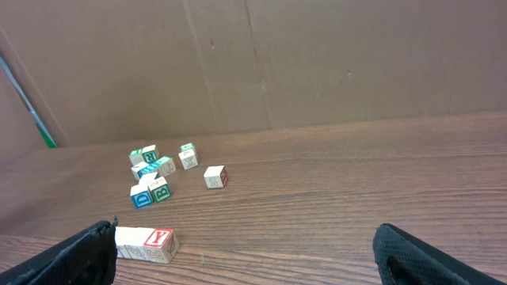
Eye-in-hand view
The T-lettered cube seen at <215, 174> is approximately 0.042 m in width.
